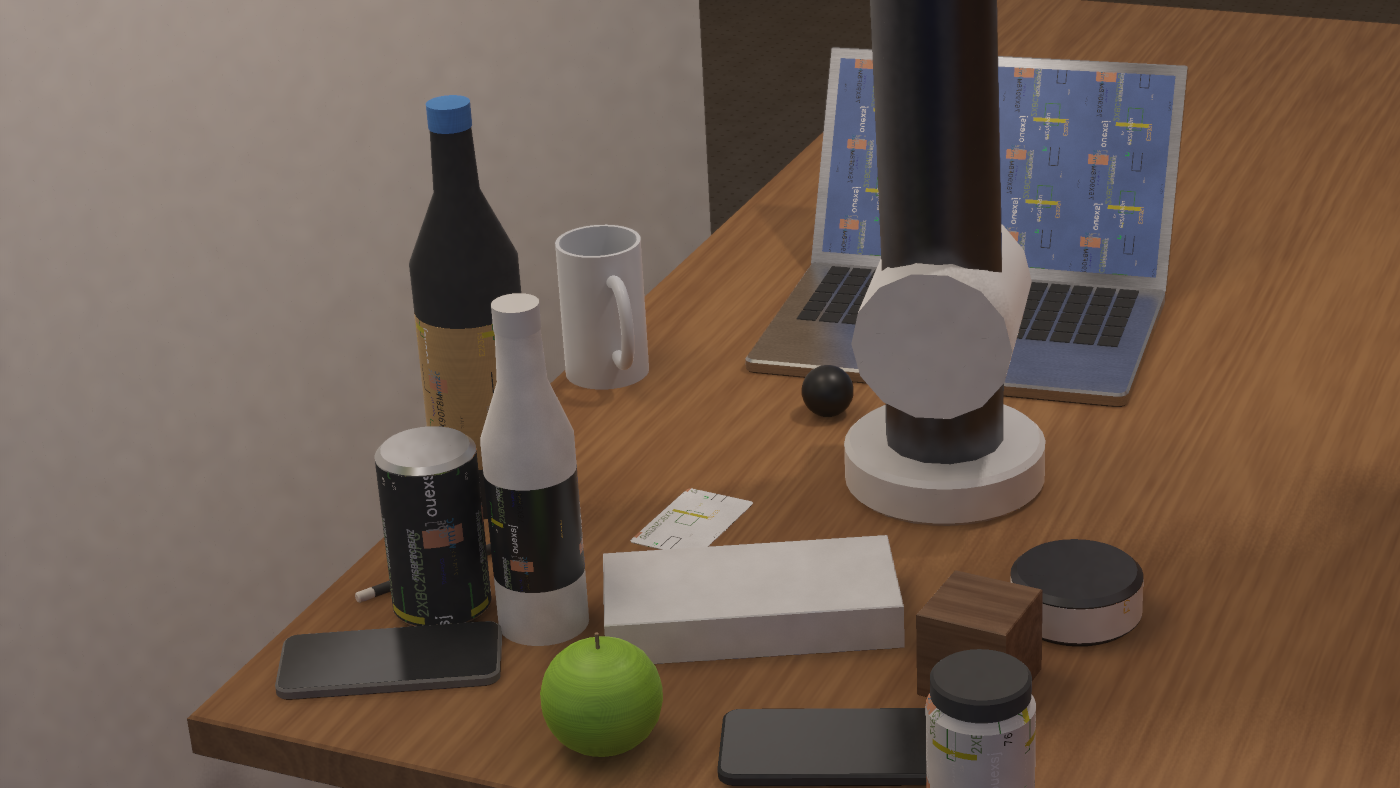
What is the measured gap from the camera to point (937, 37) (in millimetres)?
1574

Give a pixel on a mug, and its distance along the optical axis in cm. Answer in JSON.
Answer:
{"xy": [602, 306], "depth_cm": 189.4}

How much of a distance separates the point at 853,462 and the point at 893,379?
0.085 m

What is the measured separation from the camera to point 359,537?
2.411 metres

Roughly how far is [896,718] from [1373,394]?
57.8cm

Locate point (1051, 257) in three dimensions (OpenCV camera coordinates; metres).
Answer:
(0.295, -0.115, 2.043)

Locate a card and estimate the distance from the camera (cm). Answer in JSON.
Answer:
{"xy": [692, 521], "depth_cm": 172.4}

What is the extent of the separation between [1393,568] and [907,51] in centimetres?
47.2

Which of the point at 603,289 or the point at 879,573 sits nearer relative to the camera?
the point at 879,573

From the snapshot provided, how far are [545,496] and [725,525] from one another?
0.213 metres

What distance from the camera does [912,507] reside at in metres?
1.697

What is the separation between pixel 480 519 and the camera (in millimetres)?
1597

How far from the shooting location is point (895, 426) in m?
1.721

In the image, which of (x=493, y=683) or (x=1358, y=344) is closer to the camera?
(x=493, y=683)

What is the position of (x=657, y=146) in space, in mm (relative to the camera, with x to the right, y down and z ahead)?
(-51, -299, 2940)

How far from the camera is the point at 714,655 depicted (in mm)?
1557

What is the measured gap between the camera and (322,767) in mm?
1502

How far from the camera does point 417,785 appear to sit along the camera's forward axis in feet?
4.838

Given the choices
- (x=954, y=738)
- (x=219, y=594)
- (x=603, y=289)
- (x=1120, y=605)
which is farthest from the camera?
(x=219, y=594)
